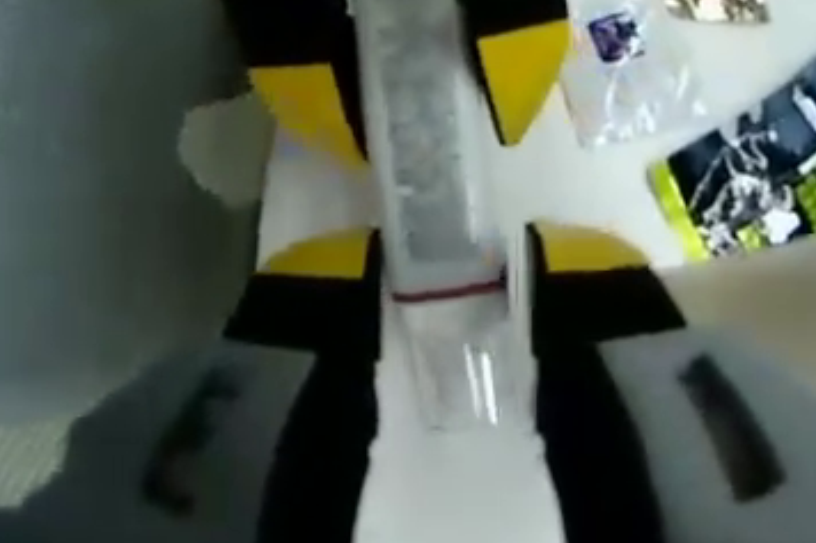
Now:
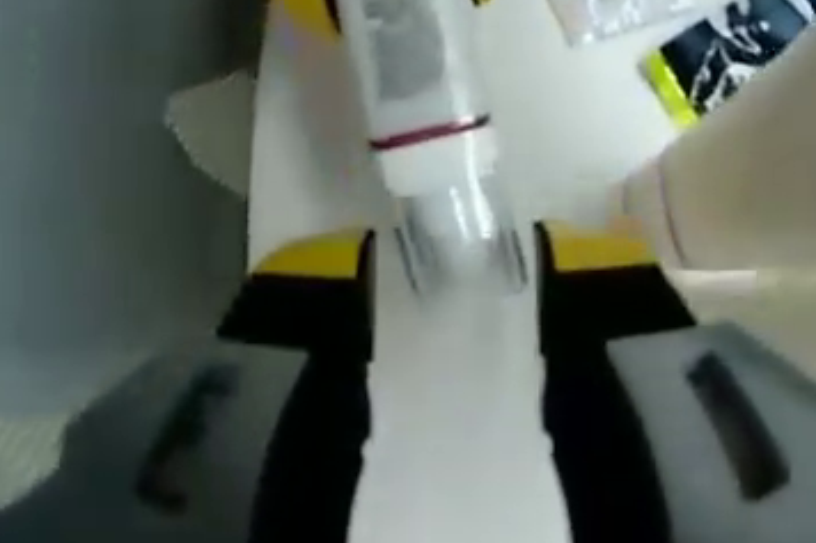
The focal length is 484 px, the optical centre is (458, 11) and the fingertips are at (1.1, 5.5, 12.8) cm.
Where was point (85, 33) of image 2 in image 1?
[100, 68]
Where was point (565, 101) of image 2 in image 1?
[570, 205]
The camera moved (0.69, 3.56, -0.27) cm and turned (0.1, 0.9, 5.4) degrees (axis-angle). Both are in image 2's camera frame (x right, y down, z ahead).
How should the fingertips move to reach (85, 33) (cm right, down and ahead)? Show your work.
In image 1: (100, 68)
Lens distortion: too large to triangulate
Estimated depth ≈ 17.0 cm
Right of the camera ≈ -16.8 cm
Down from the camera ≈ 1.0 cm
From the fingertips = (right, down, depth) − fingertips = (-16.8, 1.0, 17.0) − (1.1, 5.5, 12.8) = (-17.9, -4.5, 4.2) cm
Between the fingers? no
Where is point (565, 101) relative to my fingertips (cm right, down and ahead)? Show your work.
In image 1: (570, 205)
Lens distortion: too large to triangulate
Estimated depth ≈ 17.0 cm
Right of the camera = (x − centre x) × depth / focal length = (565 − 458) × 17.0 / 484 = 3.8 cm
Down from the camera = (y − centre y) × depth / focal length = (101 − 11) × 17.0 / 484 = 3.2 cm
From the fingertips = (right, down, depth) − fingertips = (3.8, 3.2, 17.0) − (1.1, 5.5, 12.8) = (2.7, -2.3, 4.2) cm
Between the fingers? no
